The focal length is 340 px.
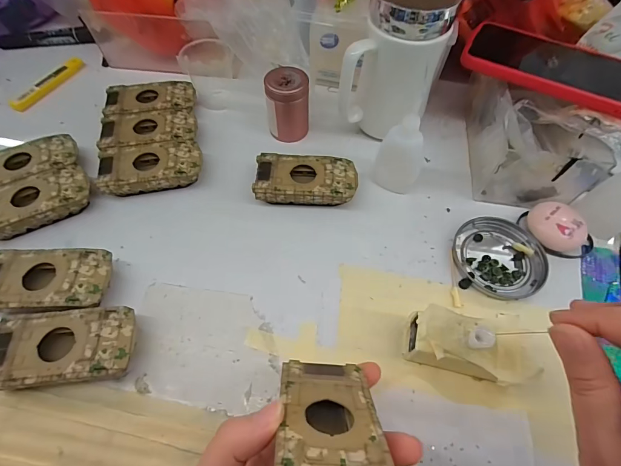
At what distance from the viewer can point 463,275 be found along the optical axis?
30.3cm

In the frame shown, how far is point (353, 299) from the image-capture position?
29.1 cm

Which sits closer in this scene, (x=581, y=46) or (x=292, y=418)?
(x=292, y=418)

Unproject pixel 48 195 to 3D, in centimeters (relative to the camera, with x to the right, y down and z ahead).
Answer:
(-24.0, -3.5, 31.5)

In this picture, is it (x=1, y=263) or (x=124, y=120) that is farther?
(x=124, y=120)

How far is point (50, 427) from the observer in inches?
9.18

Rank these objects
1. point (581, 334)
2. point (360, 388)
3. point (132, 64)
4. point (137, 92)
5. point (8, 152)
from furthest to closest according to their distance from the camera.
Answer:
point (132, 64), point (137, 92), point (8, 152), point (360, 388), point (581, 334)

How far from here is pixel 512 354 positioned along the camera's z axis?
0.774ft

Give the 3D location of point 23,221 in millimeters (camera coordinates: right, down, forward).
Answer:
(-254, -10, 305)

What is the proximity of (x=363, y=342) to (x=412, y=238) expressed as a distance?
4.31 inches

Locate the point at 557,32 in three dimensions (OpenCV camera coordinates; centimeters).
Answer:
(26.1, -21.2, 36.4)

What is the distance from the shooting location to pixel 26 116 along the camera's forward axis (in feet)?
1.350

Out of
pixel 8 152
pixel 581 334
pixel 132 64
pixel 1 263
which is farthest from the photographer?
pixel 132 64

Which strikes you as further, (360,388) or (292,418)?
(360,388)

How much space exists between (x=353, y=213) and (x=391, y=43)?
15.6 centimetres

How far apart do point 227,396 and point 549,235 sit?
30.2 centimetres

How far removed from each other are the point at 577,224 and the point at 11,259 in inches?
19.08

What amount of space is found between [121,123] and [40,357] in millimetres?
238

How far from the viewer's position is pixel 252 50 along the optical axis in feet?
1.234

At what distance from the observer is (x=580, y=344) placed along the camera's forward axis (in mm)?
155

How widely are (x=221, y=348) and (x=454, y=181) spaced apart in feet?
0.921

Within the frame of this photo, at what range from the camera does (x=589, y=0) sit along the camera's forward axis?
33.5cm

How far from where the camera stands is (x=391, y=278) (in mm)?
302
